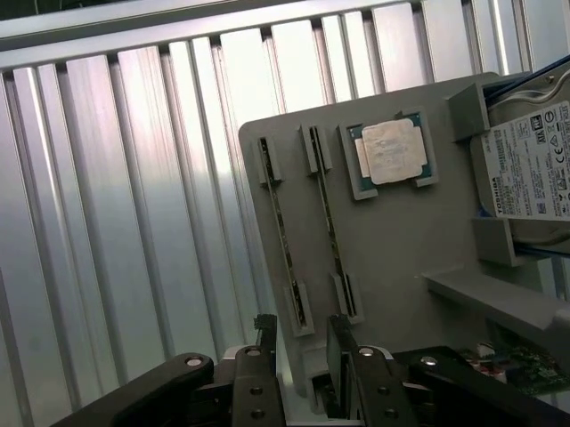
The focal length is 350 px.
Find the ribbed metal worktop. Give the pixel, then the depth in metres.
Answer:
(134, 222), 0.268 metres

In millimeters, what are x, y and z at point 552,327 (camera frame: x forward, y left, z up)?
(146, -113, -46)

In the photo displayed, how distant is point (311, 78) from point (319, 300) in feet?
0.56

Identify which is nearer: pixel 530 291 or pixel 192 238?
pixel 530 291

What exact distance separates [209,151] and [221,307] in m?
0.12

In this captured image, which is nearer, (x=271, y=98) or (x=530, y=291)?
(x=530, y=291)

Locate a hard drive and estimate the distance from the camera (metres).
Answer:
(534, 160), 0.199 metres

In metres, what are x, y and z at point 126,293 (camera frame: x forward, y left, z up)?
(0.269, 0.121, -0.058)

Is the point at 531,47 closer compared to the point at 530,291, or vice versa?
the point at 530,291

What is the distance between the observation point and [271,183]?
24.6cm

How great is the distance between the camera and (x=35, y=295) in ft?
0.88

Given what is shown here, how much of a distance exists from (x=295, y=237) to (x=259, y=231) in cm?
2.7

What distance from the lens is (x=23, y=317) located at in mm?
268

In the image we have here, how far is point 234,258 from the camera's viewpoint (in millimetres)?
271

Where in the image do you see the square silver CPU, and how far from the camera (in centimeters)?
[392, 150], 25.2 centimeters

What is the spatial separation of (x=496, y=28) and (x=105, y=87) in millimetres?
308

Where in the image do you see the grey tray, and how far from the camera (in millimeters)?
(402, 259), 267 millimeters

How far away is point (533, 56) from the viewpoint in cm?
27.5

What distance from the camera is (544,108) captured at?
0.18 m

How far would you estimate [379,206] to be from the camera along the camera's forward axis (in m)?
0.27

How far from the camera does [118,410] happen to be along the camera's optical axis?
7.7cm
